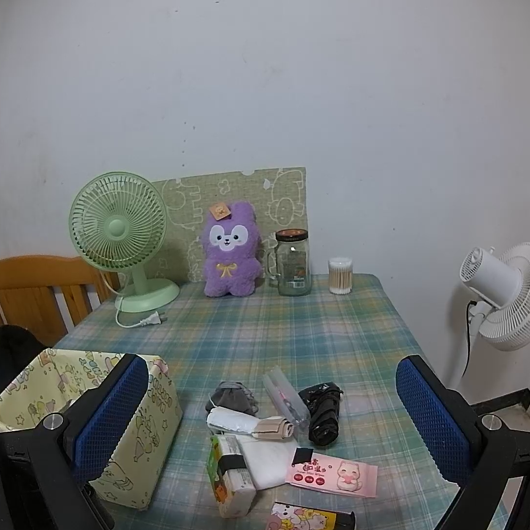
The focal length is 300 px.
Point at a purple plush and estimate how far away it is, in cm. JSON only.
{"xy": [231, 267], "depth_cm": 67.7}
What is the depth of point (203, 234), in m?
0.711
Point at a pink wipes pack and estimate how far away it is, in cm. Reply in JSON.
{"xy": [315, 472], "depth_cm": 24.1}
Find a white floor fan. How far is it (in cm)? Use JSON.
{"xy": [516, 285], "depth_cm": 55.0}
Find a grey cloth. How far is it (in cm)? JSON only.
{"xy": [231, 395], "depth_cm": 34.5}
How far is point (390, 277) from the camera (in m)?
0.778
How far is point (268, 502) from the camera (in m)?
0.230
